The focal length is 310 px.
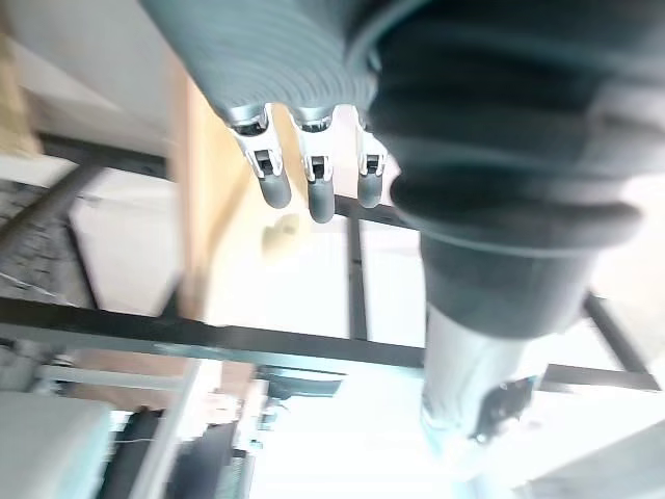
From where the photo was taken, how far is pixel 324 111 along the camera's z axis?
95 mm

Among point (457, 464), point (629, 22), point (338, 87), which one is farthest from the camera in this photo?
point (457, 464)

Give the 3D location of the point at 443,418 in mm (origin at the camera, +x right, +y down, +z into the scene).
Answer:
(30, 47, 92)

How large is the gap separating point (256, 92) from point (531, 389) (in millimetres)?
102

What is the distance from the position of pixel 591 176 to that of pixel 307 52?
0.055m

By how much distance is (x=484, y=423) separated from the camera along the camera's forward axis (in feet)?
0.269

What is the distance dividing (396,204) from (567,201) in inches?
1.26

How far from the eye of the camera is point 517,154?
0.046 metres

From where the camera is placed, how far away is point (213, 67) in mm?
69

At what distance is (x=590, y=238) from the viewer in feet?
0.152

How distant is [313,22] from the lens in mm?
55

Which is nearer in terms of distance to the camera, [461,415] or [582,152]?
[582,152]

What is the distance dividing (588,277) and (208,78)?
0.301 feet

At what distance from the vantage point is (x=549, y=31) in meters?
0.040

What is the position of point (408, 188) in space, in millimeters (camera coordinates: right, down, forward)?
(14, -15, 64)

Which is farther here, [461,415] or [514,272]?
[461,415]

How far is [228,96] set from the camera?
0.274 feet

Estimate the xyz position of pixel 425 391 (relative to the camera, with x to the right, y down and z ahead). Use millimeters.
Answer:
(30, 47, 111)

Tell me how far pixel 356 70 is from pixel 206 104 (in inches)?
5.43

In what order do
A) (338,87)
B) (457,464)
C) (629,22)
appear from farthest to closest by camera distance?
1. (457,464)
2. (338,87)
3. (629,22)

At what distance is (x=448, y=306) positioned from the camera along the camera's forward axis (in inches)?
2.56

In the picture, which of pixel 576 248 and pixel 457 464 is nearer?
pixel 576 248
